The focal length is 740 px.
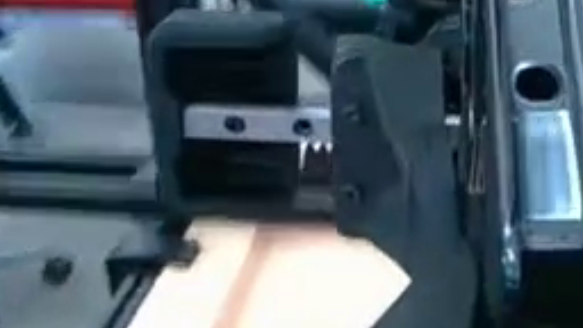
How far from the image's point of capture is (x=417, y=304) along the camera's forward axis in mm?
79

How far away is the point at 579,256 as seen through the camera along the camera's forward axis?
0.062m

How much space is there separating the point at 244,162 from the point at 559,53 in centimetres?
17.7

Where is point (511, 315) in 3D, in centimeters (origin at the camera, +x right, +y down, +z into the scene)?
(2.1, 1.4, 6.7)

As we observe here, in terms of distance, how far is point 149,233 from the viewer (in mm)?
600

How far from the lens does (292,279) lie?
542 millimetres

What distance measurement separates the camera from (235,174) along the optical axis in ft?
0.807

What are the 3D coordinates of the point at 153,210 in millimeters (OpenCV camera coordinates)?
(-108, 38, 638)

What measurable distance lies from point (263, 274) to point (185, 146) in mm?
323

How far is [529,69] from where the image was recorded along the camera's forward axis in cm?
7.1

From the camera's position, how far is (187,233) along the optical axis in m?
0.605

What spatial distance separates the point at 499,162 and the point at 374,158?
0.112 metres

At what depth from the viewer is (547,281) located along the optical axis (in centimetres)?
6.4
